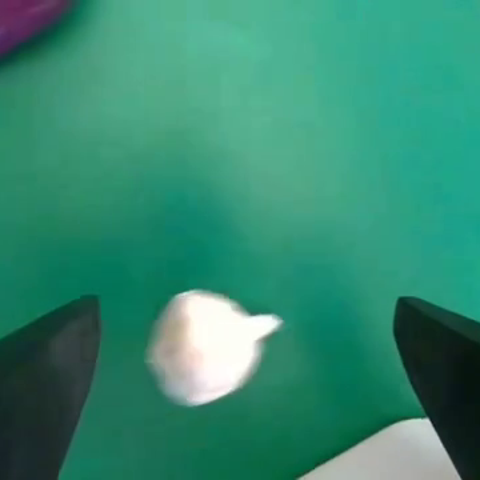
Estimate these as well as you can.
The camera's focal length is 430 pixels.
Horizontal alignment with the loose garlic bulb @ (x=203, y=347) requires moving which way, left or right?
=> Hmm, left.
